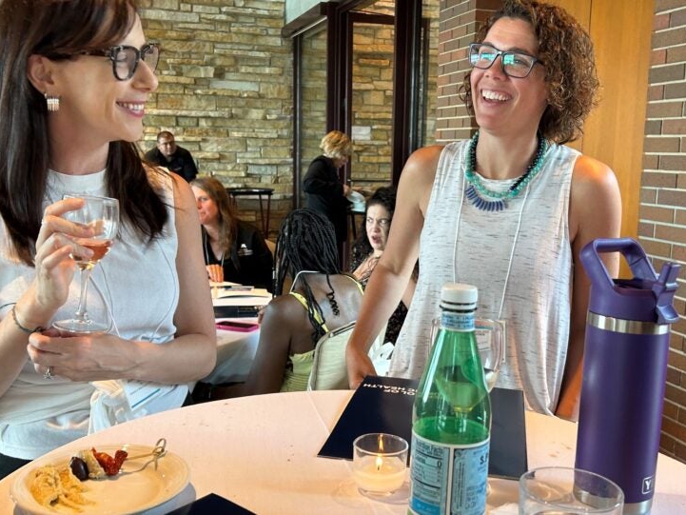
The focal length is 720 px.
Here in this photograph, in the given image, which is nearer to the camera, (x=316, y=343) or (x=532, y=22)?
(x=532, y=22)

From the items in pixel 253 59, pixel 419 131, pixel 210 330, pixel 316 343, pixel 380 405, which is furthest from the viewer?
pixel 253 59

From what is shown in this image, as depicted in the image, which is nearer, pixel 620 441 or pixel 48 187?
pixel 620 441

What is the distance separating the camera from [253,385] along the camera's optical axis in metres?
2.59

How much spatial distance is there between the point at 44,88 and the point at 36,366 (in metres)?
0.53

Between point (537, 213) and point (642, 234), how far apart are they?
73.1 inches

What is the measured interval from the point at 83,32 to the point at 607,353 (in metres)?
1.07

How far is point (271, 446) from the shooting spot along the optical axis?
3.72ft

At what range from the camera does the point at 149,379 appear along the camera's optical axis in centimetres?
142

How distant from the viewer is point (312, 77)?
9.34 metres

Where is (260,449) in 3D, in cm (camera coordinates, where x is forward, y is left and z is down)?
(112, 13, 30)

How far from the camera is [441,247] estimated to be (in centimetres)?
169

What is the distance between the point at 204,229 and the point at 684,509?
3577 mm

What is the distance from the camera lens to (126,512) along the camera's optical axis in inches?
34.5

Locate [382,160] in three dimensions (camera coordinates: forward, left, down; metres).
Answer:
(8.29, -0.45, -1.13)

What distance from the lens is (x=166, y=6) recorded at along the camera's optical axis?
9154 millimetres

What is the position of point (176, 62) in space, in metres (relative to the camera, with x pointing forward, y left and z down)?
(9.28, 2.14, -2.51)

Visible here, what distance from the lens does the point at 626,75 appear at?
11.1ft

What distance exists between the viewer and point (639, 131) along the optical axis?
331cm

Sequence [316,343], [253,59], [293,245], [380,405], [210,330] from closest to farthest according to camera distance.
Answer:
[380,405]
[210,330]
[316,343]
[293,245]
[253,59]

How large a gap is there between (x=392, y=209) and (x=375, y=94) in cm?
452

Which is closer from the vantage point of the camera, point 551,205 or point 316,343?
point 551,205

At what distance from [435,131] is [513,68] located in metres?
3.87
